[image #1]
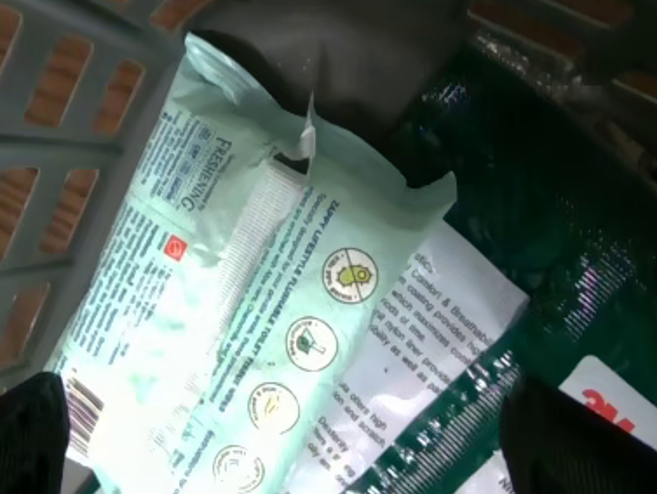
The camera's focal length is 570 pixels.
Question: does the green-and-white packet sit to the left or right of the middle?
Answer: Left

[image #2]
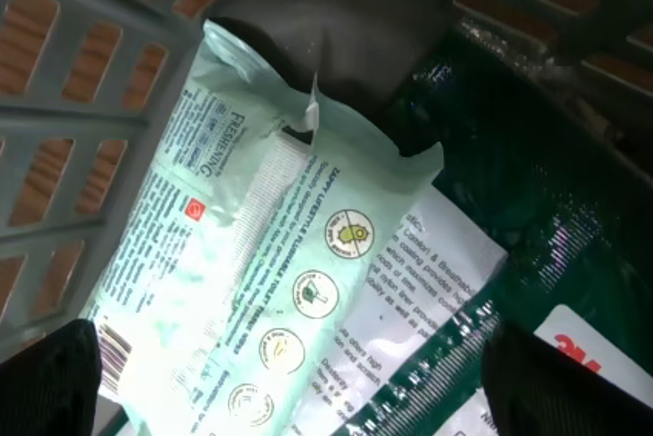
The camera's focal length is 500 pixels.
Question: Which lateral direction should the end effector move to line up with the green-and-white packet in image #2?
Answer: Left

